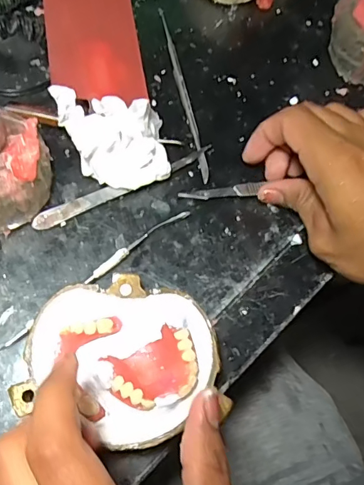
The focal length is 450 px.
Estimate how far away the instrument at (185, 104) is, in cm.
35.1
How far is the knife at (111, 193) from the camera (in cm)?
32.2
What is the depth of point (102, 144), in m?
0.283
